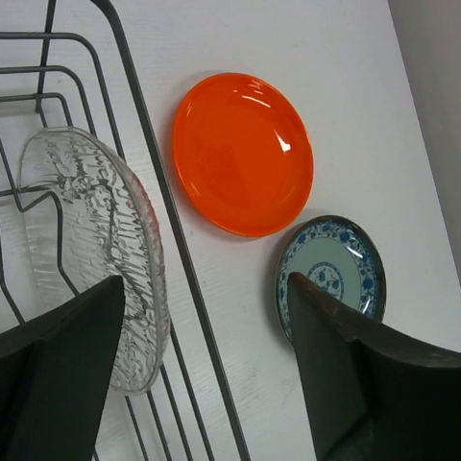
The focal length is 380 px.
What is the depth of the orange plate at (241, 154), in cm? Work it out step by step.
Real size ~ 15.2 cm
Edge pixels: (201, 80), (282, 229)
Apparent size = sqrt((282 - 201)**2 + (229 - 80)**2) = 170 px
Distance from the camera = focal length * real size / apparent size = 380 * 15.2 / 170 = 34.0 cm
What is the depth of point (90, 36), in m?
0.301
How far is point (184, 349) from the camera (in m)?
0.315
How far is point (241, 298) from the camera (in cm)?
34.6
